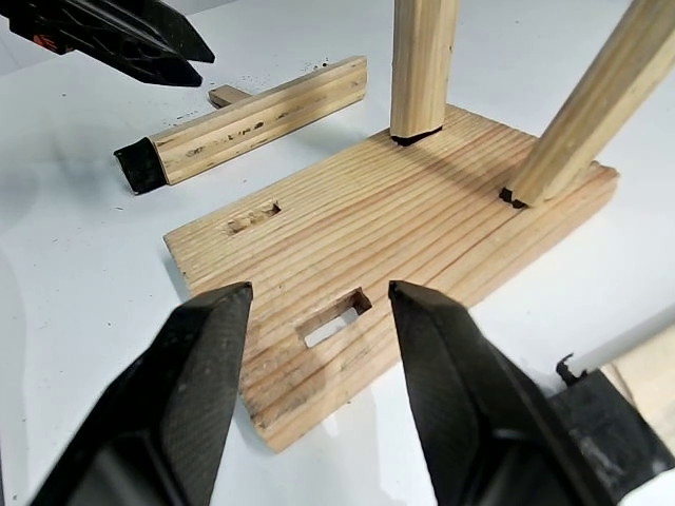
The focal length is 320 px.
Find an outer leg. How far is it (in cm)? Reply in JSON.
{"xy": [636, 58], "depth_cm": 11.1}
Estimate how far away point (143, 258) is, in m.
0.211
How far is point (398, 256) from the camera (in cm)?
15.6
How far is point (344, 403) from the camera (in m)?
0.138
